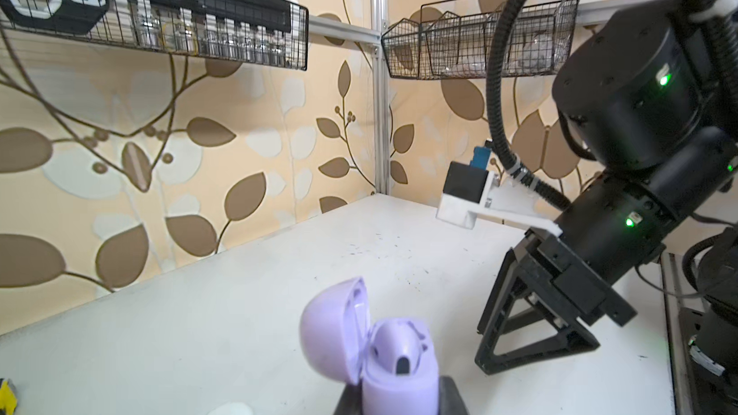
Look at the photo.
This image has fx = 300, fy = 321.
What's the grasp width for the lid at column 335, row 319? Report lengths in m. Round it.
0.02
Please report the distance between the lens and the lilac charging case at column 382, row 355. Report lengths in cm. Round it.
8
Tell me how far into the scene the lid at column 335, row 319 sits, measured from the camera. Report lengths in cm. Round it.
8
